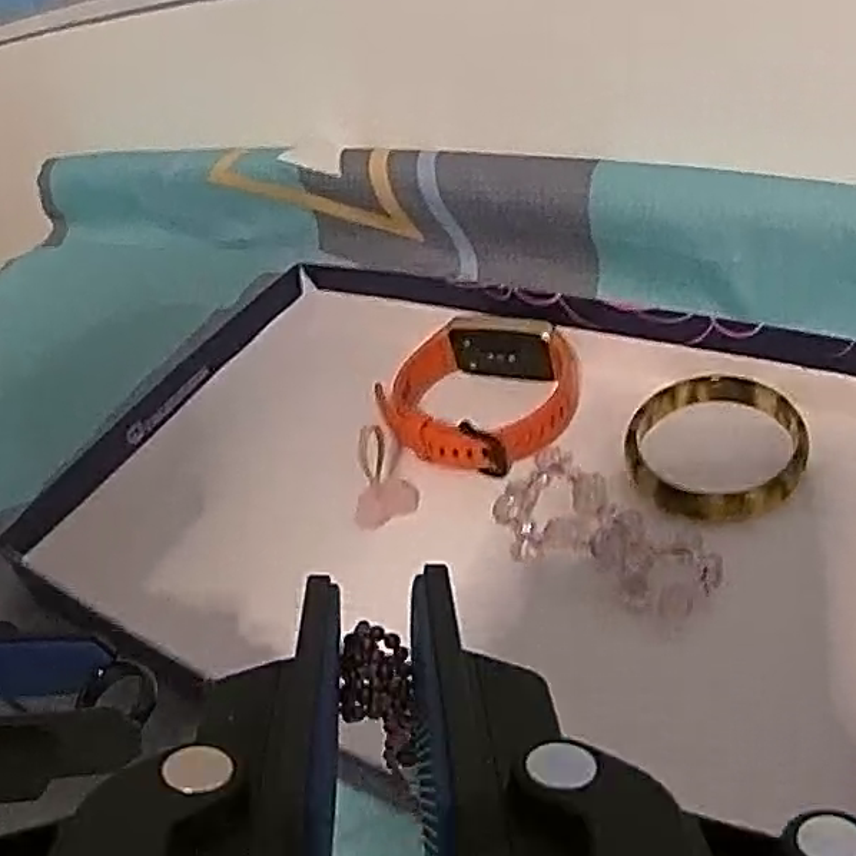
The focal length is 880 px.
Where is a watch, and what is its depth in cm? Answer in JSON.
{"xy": [471, 347], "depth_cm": 33.0}
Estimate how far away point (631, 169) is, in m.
0.35
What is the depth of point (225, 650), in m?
0.27
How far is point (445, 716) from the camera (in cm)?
8.7
